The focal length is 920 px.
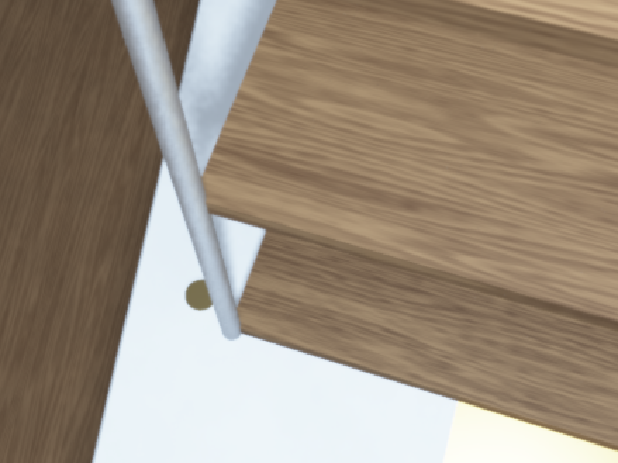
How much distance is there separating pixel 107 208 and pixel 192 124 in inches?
36.92

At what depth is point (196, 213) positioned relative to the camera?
0.39 metres

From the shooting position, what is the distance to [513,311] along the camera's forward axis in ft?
1.76

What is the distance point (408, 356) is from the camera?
1.733ft

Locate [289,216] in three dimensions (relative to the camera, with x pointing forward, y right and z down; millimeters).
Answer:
(384, -8, -6)

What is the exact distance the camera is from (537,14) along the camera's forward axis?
0.729 feet

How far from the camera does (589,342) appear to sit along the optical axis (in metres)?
0.53

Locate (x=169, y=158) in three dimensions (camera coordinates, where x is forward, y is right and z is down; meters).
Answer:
(0.345, -0.052, -0.027)

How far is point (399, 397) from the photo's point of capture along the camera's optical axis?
530mm

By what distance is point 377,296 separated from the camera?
544mm

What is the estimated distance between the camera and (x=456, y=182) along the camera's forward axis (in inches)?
15.30

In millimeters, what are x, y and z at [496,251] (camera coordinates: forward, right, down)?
(375, 76, 8)

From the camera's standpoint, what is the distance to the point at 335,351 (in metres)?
0.53
